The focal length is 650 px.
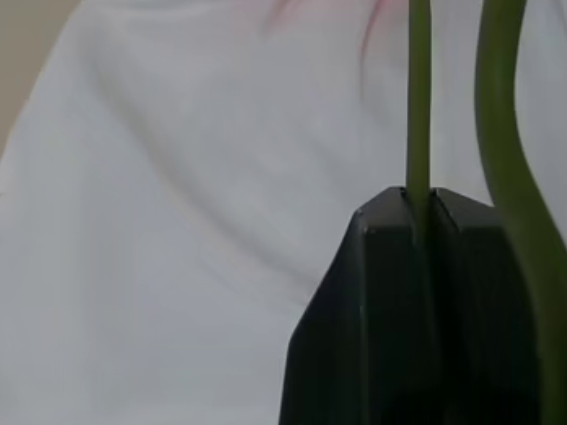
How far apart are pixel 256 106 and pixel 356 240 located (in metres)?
0.22

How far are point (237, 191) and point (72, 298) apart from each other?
0.258ft

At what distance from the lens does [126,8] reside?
0.33m

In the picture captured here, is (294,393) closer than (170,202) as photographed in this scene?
Yes

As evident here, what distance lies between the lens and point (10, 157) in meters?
0.32

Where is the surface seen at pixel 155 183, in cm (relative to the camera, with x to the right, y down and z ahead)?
(-5.4, -1.3, 27.8)

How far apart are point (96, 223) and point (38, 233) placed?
0.03m

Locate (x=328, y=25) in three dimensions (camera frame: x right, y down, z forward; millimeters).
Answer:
(20, -87, 292)

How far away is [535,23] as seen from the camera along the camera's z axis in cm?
26.2

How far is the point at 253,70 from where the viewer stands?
0.29 m

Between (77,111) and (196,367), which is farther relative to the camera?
(77,111)

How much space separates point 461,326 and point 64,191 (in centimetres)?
25.8

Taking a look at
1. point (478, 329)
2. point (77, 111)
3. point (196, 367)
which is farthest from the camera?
point (77, 111)

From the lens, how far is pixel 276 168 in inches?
10.43

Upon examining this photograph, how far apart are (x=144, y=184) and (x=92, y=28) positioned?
0.341 ft

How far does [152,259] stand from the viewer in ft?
0.86

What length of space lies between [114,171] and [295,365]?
235 millimetres

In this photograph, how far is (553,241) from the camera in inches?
2.61

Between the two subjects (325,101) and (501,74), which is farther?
(325,101)

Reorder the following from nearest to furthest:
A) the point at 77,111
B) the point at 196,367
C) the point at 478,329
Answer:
the point at 478,329 < the point at 196,367 < the point at 77,111

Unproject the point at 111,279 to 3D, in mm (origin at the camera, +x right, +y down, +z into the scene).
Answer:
(-68, 26, 265)

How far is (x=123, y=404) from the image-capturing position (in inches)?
9.47

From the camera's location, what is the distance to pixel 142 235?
0.27 metres
